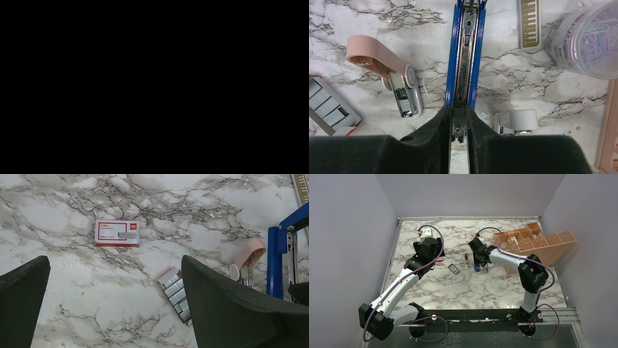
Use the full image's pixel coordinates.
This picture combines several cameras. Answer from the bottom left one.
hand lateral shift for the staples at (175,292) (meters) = right 0.082
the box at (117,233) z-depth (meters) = 0.348
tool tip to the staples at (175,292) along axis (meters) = 0.071
